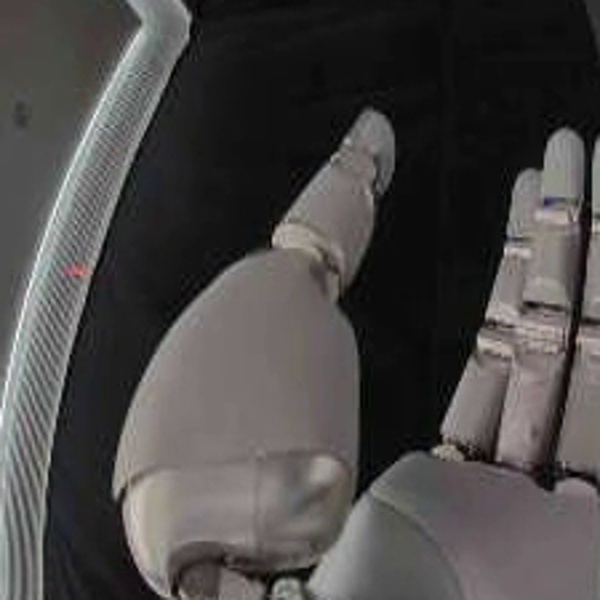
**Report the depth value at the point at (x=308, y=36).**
111 centimetres

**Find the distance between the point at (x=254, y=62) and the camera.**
123 centimetres

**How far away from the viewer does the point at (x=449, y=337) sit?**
68 centimetres

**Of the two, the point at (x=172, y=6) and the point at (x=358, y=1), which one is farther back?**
the point at (x=172, y=6)

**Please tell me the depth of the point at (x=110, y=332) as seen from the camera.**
136 centimetres

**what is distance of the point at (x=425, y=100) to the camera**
81 centimetres

